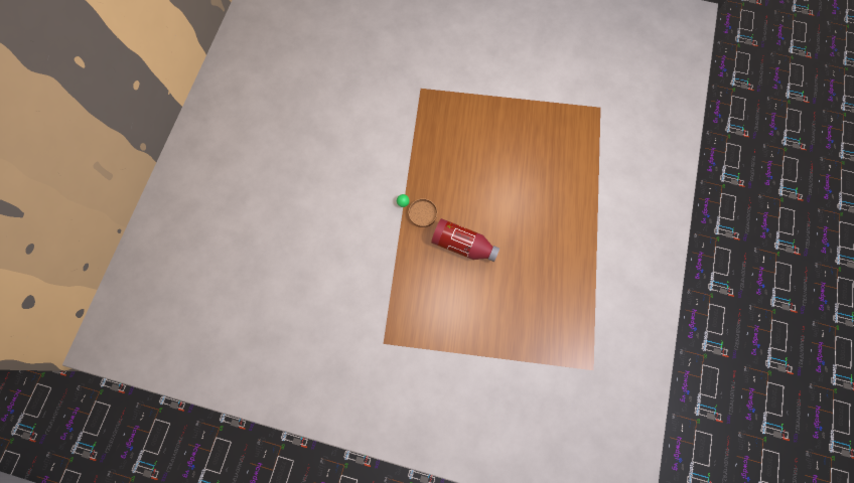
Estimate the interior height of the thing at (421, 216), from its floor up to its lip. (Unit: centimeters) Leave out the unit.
1.1
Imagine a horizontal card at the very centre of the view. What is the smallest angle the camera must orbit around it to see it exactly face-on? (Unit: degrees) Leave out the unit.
16
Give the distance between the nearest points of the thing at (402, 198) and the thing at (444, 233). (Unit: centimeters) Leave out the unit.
7.8
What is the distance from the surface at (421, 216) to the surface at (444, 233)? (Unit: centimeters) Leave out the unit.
8.6
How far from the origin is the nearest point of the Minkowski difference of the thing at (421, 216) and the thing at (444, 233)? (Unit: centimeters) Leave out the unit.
1.3
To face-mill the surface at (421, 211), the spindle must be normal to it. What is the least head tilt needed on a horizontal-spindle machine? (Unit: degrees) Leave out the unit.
90
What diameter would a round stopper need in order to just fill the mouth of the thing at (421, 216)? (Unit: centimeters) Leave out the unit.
5.8
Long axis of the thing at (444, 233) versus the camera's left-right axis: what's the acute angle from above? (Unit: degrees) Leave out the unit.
23
